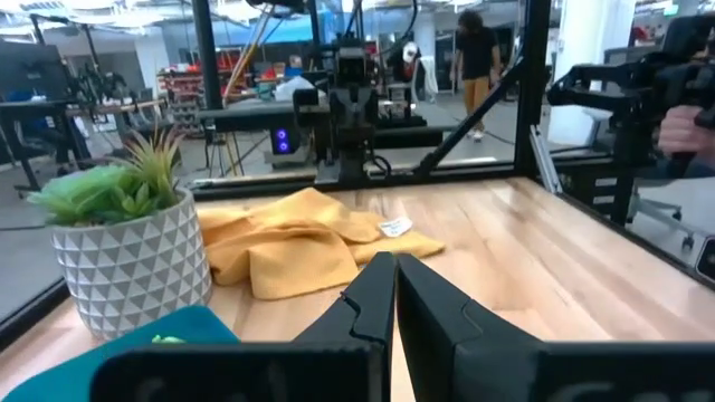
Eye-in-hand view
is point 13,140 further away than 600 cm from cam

nope

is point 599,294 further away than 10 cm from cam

yep

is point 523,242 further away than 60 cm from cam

nope

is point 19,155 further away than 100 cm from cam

yep

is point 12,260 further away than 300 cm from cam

nope

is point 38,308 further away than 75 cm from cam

nope

